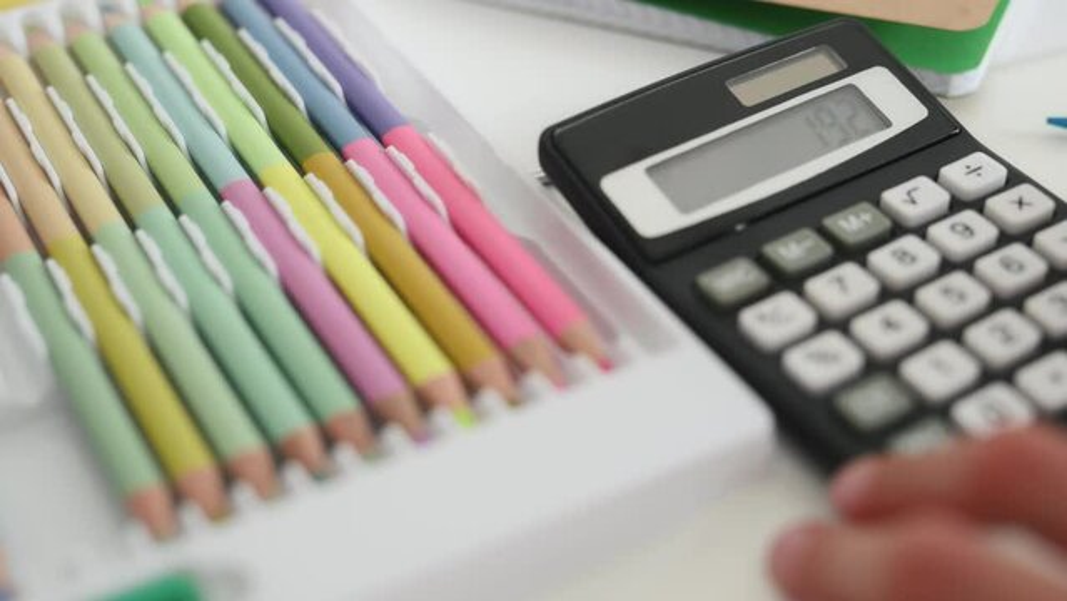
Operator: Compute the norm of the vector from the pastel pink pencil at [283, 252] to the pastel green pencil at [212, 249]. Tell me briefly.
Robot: Approximately 18 mm.
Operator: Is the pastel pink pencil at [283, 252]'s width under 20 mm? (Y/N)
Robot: Y
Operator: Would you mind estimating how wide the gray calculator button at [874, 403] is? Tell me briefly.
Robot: Probably around 13 mm.
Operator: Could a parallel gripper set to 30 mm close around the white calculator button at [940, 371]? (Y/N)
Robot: Y
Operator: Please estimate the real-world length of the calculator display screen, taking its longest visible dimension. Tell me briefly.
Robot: Estimated 61 mm.
